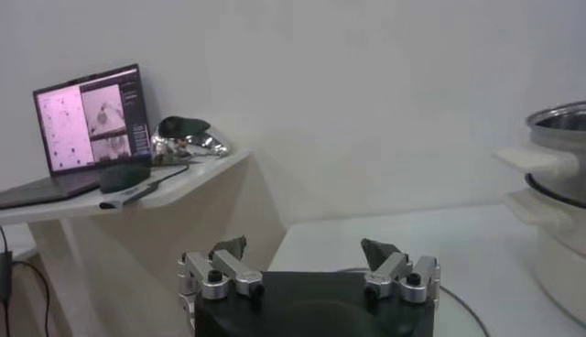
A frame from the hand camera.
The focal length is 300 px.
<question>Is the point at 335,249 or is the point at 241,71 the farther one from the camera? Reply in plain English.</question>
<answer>The point at 241,71, by depth.</answer>
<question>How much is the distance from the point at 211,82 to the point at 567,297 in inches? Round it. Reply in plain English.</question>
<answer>My estimate is 29 in.</answer>
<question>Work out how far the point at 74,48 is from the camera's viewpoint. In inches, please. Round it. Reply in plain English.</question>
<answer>31 in or so.</answer>
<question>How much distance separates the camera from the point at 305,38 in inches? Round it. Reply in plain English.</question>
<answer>The camera is 26 in from the point at 305,38.</answer>
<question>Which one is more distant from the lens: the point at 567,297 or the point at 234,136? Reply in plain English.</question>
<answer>The point at 234,136 is deeper.</answer>
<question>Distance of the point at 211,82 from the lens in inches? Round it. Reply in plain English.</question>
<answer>Roughly 29 in.</answer>
